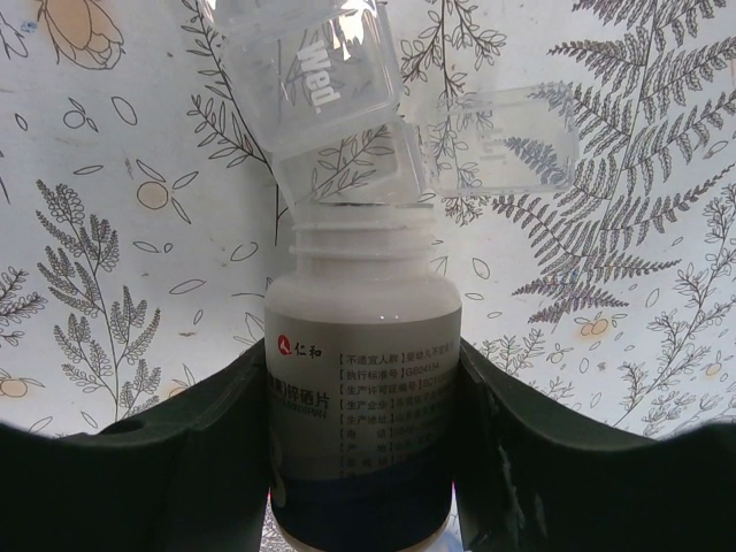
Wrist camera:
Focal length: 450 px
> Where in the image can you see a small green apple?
No small green apple visible
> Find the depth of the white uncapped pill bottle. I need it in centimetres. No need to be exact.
10
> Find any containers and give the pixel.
(328, 86)
